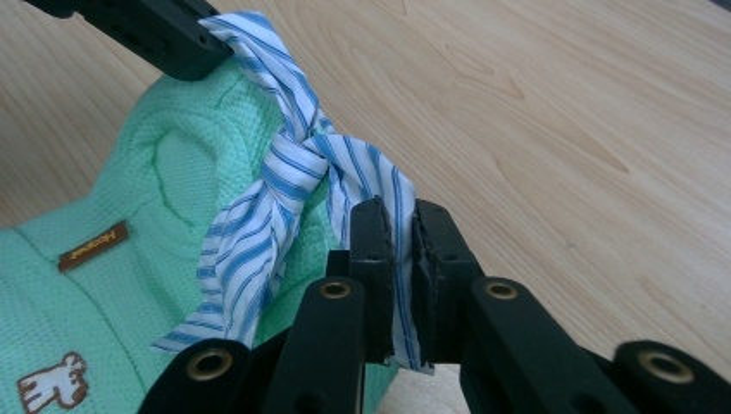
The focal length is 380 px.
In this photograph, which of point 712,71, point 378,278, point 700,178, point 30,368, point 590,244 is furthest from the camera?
point 712,71

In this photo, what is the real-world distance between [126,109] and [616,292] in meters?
0.272

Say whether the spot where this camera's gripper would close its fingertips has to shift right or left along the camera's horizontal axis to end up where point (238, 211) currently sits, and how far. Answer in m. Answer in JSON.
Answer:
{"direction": "left", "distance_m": 0.044}

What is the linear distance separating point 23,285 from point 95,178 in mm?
57

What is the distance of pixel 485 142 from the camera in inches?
8.29

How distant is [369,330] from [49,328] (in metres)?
0.155

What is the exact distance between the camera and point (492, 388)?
0.063 m

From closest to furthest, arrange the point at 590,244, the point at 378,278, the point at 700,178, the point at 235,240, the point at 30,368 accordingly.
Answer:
the point at 378,278 < the point at 235,240 < the point at 30,368 < the point at 590,244 < the point at 700,178

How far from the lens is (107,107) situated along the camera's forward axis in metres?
0.209

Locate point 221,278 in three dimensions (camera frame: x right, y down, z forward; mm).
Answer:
(-38, 19, 99)

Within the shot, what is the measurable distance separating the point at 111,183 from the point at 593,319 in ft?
0.747

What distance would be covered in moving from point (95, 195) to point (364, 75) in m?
0.157

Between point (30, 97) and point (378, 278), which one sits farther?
point (30, 97)

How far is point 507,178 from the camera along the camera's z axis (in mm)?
201

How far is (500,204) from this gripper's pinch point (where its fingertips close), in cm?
10.2

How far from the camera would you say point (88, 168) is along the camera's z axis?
19.1 centimetres

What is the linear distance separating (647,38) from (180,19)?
0.293 meters

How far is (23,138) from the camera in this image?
19.7 cm

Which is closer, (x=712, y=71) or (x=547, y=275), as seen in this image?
(x=547, y=275)

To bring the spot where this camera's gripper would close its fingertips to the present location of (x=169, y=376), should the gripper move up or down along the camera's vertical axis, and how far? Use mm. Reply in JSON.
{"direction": "down", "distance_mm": 18}

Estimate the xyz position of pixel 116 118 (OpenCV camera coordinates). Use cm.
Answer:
(-13.7, -4.9, 20.6)

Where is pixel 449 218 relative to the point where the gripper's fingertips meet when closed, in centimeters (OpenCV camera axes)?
(1.1, -0.4, -2.5)

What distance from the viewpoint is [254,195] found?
0.108 m

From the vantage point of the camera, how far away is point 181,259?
0.530ft

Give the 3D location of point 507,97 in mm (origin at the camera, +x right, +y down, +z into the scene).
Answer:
(87, -66, 227)

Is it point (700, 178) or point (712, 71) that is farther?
point (712, 71)

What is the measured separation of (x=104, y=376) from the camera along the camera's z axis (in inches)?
5.77
